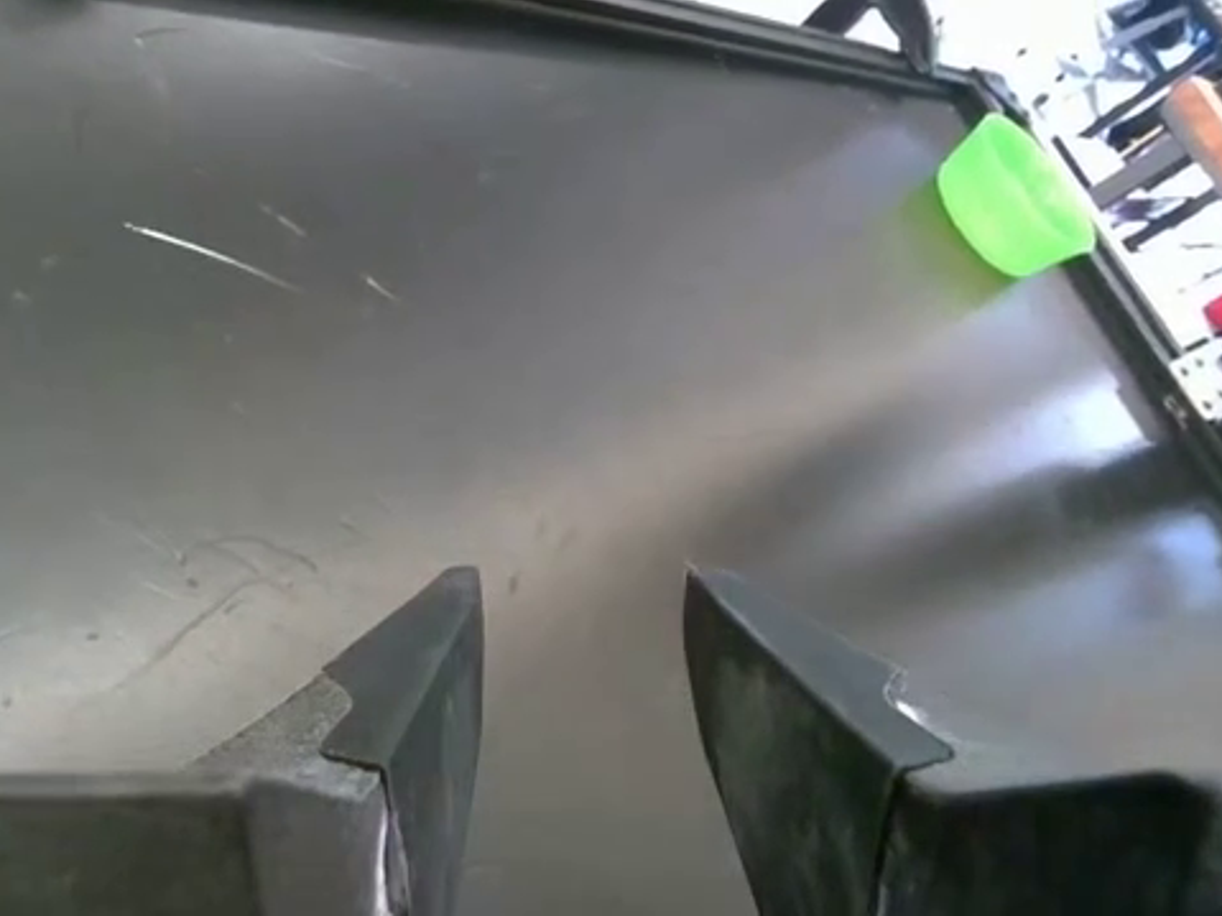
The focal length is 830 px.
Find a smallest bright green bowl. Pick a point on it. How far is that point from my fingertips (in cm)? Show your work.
Where the fingertips would meet: at (584, 607), depth ≈ 11.0 cm
Smallest bright green bowl: at (1011, 192), depth ≈ 46.5 cm
Ahead = object depth − fingertip depth = 46.5 − 11.0 = 35.5 cm
Right of the fingertips ≈ 27.6 cm
Down from the fingertips ≈ -17.2 cm
Total distance = √(ahead² + right² + down²) = √(35.5² + 27.6² + (-17.2)²) = 48.1 cm
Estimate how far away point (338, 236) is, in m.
0.27
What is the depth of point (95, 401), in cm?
20.7
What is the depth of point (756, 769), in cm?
8.2
